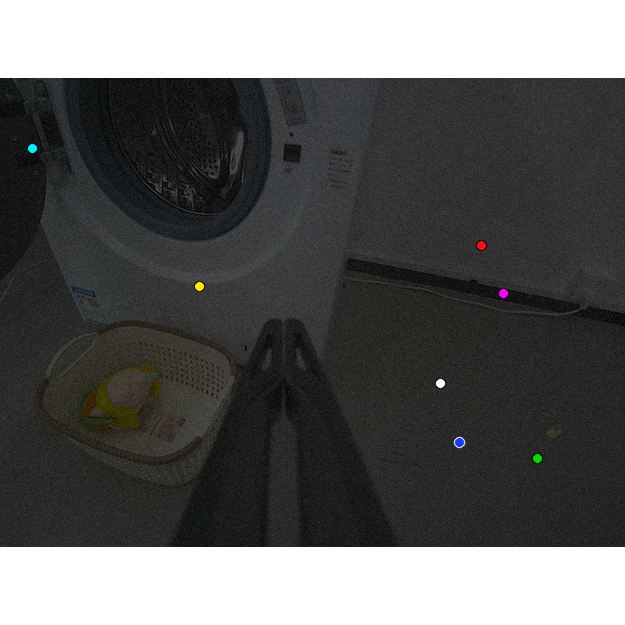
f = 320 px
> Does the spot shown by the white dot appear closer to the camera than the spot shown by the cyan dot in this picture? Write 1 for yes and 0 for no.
0
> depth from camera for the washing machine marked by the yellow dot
22.7 in
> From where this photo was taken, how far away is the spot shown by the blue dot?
26.3 in
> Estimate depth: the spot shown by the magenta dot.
40.9 in
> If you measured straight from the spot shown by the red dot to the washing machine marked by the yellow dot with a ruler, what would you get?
31.9 in
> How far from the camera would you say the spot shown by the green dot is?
26.0 in
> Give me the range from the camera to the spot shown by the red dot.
38.2 in
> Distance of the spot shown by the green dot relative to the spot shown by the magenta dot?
20.9 in
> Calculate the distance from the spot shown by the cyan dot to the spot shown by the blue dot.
36.4 in
